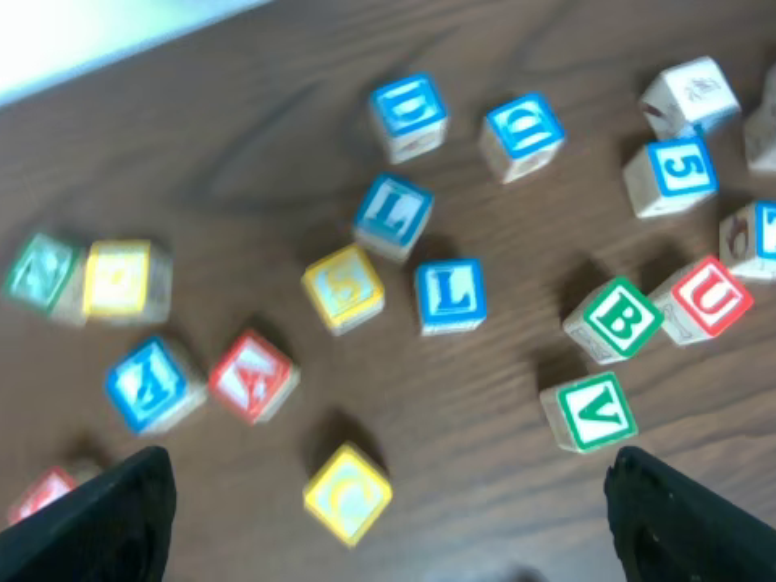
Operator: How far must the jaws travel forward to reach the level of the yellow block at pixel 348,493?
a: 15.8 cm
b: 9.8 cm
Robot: b
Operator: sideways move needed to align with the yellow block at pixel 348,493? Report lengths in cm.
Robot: 1.6 cm left
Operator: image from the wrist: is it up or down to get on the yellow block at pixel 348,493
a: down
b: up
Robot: a
